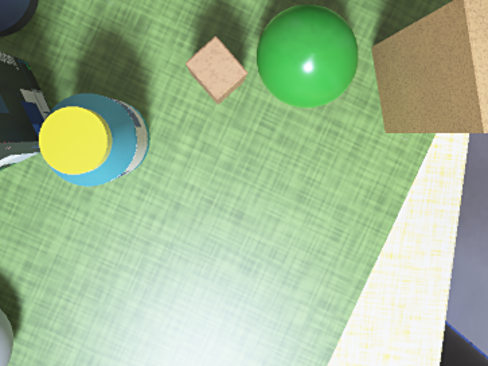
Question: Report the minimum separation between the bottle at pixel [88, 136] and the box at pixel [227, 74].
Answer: About 3.8 cm.

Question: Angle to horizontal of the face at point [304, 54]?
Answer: About 11°.

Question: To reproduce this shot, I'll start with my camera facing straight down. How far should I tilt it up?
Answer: About 5°.

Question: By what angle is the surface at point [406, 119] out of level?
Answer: About 90°.

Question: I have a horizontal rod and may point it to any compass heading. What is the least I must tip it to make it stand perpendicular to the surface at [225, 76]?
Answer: About 90°.

